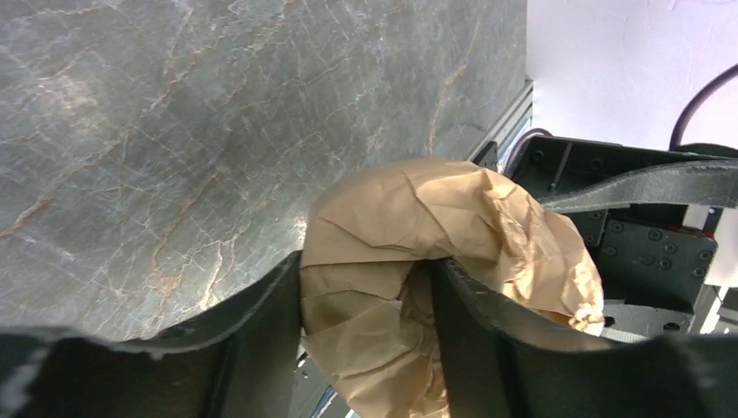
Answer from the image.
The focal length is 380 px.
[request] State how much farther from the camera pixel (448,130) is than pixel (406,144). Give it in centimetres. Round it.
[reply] Approximately 7 centimeters.
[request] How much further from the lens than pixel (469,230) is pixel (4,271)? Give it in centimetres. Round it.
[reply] Approximately 2 centimeters.
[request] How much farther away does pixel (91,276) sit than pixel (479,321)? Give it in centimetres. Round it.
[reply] Approximately 9 centimeters.
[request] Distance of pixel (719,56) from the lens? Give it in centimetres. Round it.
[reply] Approximately 52 centimeters.
